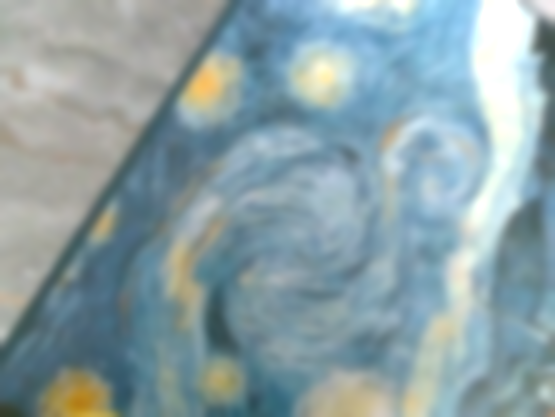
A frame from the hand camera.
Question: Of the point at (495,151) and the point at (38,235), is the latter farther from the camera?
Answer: yes

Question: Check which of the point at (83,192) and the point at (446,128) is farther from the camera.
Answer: the point at (83,192)

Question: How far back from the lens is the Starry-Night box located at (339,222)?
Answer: 118 millimeters

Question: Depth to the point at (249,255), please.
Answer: 114 millimeters

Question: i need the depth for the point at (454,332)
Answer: 122 millimeters

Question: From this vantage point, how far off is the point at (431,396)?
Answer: 120 millimeters

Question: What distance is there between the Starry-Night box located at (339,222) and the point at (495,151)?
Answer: 43 millimeters

